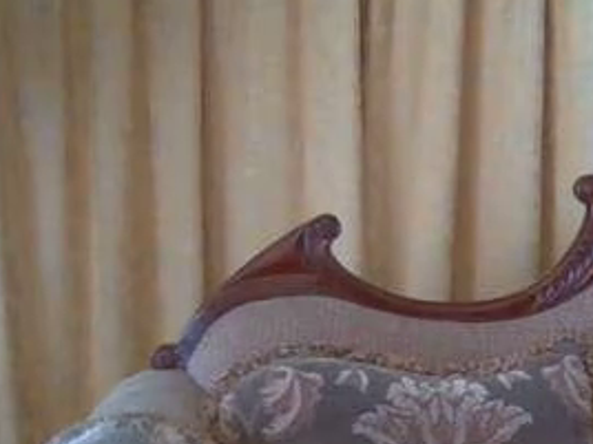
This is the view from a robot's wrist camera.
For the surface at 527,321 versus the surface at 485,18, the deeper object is the surface at 485,18.
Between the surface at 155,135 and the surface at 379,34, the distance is sixty-two centimetres.
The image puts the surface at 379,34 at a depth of two hundred twenty-seven centimetres.
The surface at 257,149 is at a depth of two hundred thirty-two centimetres.
